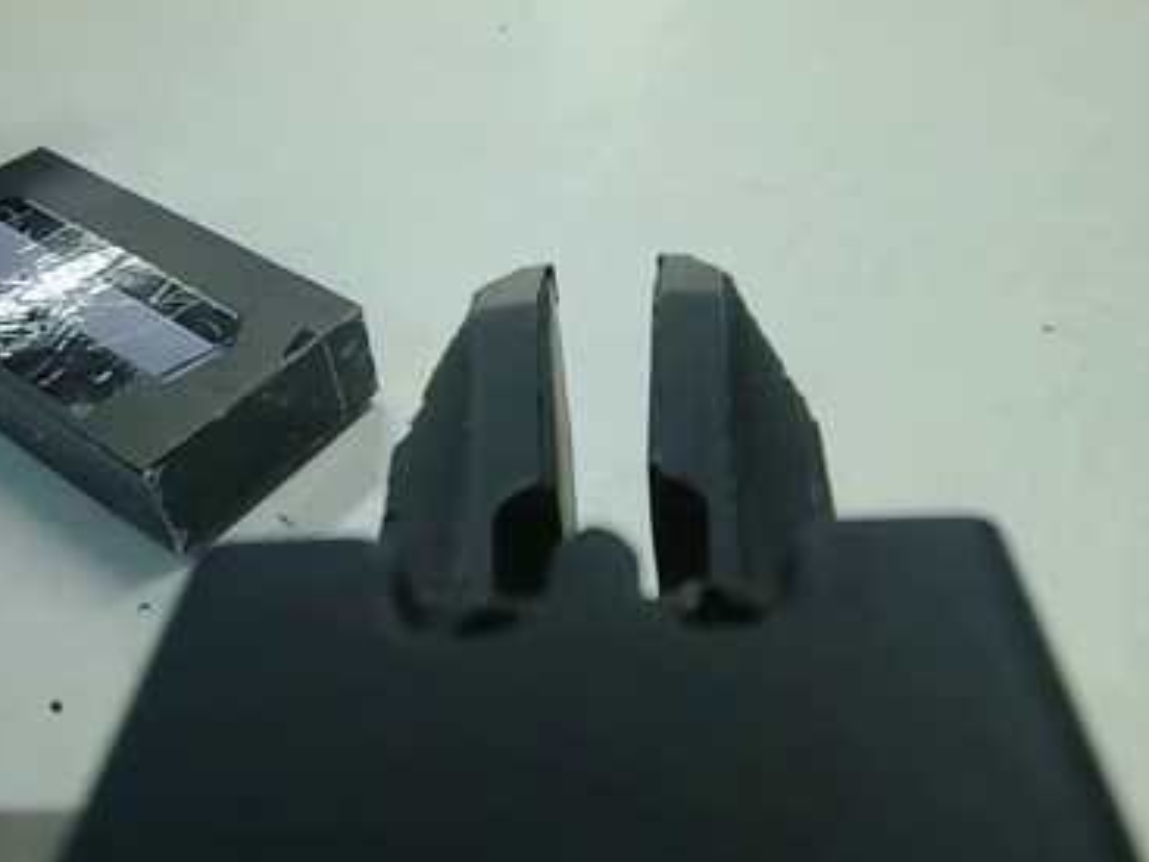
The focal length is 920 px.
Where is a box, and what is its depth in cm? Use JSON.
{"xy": [154, 357], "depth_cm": 18.9}
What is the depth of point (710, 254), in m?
0.258
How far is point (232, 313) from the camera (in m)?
0.199
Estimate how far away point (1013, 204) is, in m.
0.284
